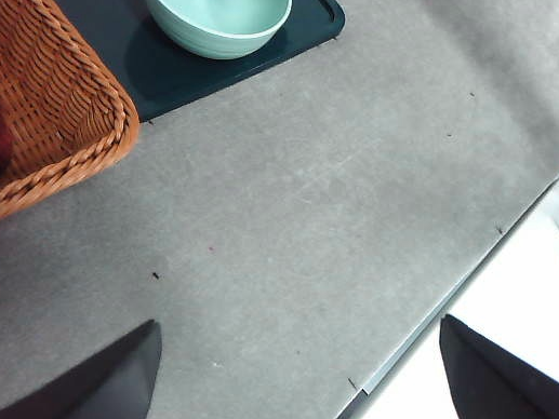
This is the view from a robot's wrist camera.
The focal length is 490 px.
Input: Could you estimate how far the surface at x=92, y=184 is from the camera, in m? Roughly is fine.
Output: 0.35 m
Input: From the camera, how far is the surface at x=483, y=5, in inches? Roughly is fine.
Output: 24 in
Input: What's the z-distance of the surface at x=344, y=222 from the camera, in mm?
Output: 410 mm
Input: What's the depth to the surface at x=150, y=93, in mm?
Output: 394 mm
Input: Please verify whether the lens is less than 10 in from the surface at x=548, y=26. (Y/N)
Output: N
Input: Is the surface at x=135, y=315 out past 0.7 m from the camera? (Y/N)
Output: N
